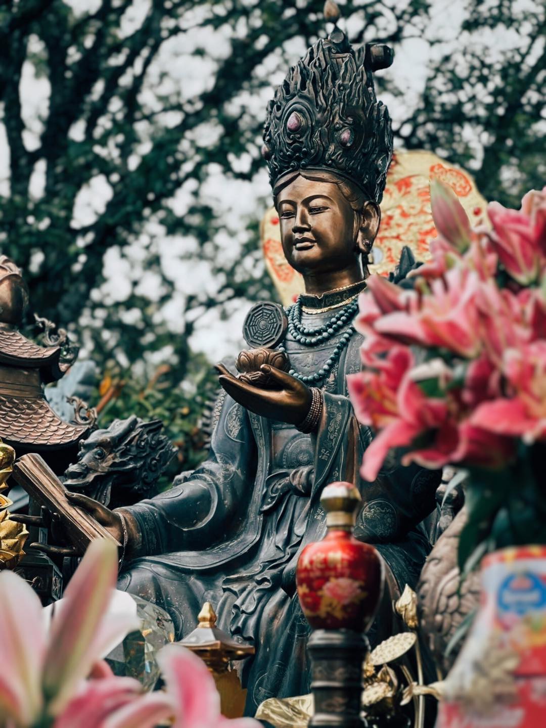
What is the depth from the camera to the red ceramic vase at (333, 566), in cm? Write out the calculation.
Edges: (345, 481), (335, 629)
Actual span across the view ≈ 28.2 cm
Span in pixels = √((345 − 335)² + (629 − 481)²) = 148 px
Focal length ≈ 1320 px
Distance = focal length × actual span / span in pixels = 1320 × 28.2 / 148 = 251.5 cm
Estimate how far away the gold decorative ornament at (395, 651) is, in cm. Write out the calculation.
Edges: (370, 662), (416, 634)
Actual span across the view ≈ 13.3 cm
Span in pixels = √((416 − 370)² + (662 − 634)²) = 54 px
Distance = focal length × actual span / span in pixels = 1320 × 13.3 / 54 = 325.1 cm
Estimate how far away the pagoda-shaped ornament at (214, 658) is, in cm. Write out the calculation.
Edges: (206, 602), (241, 717)
Actual span across the view ≈ 28.0 cm
Span in pixels = √((241 − 206)² + (717 − 602)²) = 120 px
Distance = focal length × actual span / span in pixels = 1320 × 28.0 / 120 = 308.0 cm
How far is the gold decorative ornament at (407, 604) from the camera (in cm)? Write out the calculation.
Edges: (406, 584), (409, 628)
Actual span across the view ≈ 11.1 cm
Span in pixels = √((409 − 406)² + (628 − 584)²) = 44 px
Distance = focal length × actual span / span in pixels = 1320 × 11.1 / 44 = 333.0 cm
